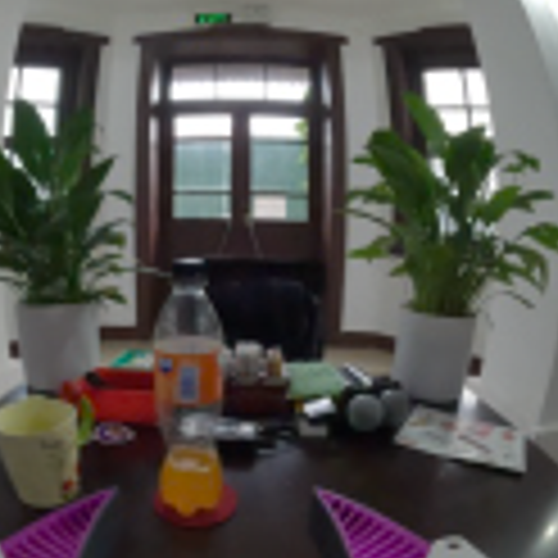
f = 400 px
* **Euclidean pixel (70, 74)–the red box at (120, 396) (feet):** 13
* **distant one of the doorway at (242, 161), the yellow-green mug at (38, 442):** doorway
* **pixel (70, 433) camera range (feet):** 1
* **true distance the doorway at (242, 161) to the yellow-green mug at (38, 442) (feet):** 12
